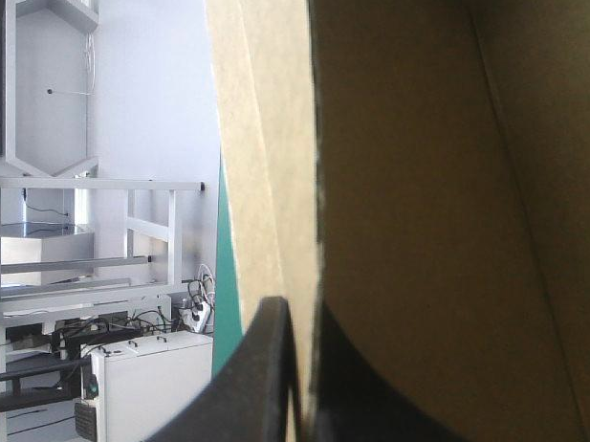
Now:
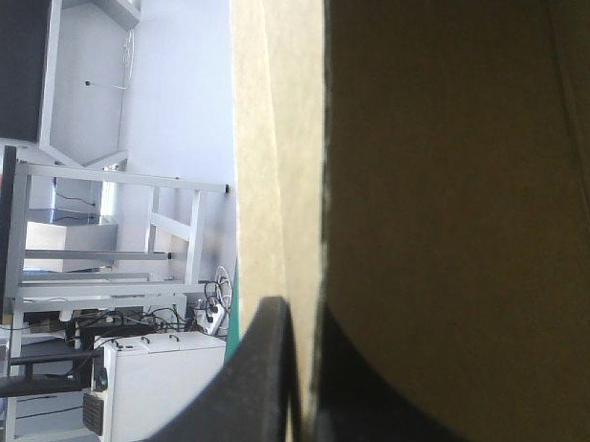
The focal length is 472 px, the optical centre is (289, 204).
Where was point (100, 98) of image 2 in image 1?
[64, 105]
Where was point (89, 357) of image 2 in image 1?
[77, 366]
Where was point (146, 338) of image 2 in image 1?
[133, 341]
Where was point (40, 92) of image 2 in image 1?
[1, 104]
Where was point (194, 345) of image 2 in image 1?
[182, 344]
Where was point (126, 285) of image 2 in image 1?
[108, 291]
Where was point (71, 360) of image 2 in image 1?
[58, 370]
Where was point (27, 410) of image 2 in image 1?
[18, 426]
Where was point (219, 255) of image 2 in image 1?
[200, 253]
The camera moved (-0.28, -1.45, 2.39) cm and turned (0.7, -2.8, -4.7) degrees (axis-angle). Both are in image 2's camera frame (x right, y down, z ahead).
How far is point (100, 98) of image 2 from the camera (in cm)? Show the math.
Match in image 1: (64, 105)
Lens distortion: small
Without the rotation = (64, 105) rotated by (-0.7, 2.8, 4.7) degrees = (101, 96)
Parallax in y = 96 - 98 = -2 px, too small to triangulate
Depth ≈ 391.7 cm
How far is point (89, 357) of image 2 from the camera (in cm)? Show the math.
Match in image 1: (77, 366)
Lens distortion: small
Without the rotation = (77, 366) rotated by (-0.7, 2.8, 4.7) degrees = (91, 352)
Parallax in y = 352 - 357 = -5 px, too small to triangulate
Depth ≈ 232.8 cm
